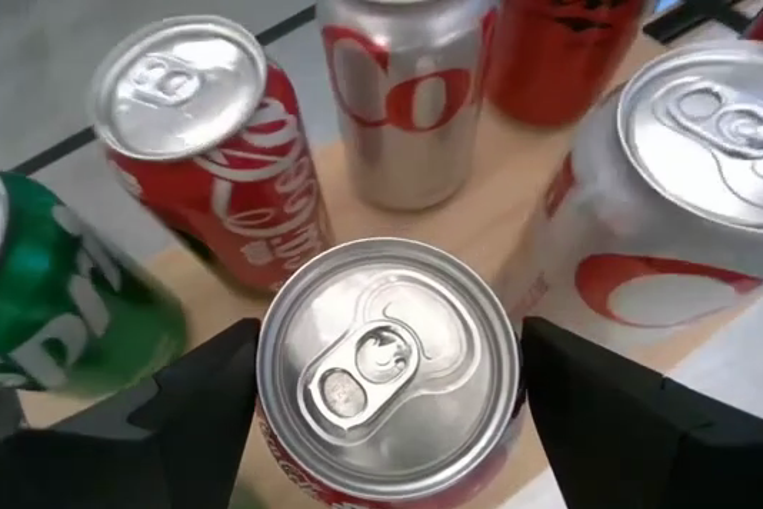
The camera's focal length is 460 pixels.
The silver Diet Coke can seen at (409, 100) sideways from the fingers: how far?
0.7 inches to the right
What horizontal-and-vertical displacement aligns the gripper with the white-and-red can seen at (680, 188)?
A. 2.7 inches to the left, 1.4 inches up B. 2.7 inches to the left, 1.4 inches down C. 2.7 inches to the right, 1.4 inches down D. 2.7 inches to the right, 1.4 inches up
D
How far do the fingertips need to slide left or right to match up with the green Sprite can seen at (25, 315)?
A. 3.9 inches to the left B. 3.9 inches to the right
A
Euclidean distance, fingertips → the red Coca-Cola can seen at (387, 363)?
0.7 inches
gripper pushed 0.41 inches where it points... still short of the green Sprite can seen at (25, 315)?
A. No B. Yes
B
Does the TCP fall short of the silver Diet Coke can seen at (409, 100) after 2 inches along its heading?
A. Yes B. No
A
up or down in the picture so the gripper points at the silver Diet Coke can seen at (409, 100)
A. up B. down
A
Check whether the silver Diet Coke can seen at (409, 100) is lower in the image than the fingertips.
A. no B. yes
A
